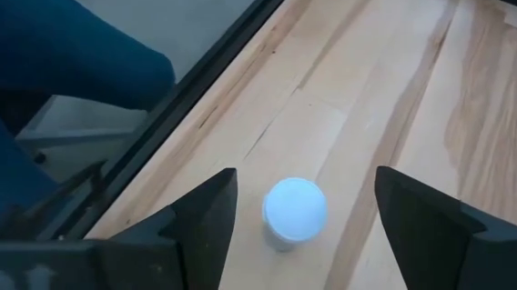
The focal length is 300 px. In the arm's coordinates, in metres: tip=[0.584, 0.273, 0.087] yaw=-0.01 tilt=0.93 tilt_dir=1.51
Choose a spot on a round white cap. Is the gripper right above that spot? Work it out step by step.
Round white cap: pixel (294, 210)
Spot straight below the gripper: (294, 192)
Error right in the picture: about 0.000 m
Error up in the picture: about -0.007 m
Picture right, in the arm's axes = (cos(yaw), sin(yaw)) = (cos(-0.01), sin(-0.01)) = (1.000, -0.010)
Picture up, in the arm's axes = (-sin(yaw), cos(yaw)) = (0.010, 1.000)
Move = error right * picture right + error up * picture up = 0.000 * (1.000, -0.010) + (-0.007) * (0.010, 1.000) = (0.000, -0.007) m
Target = tip + move = (0.584, 0.273) + (0.000, -0.007) = (0.584, 0.266) m
Distance to move = sqrt(0.000^2 + (-0.007)^2) = 0.007 m
Lined up (within 0.02 m)? 0.007 < 0.02, so yes
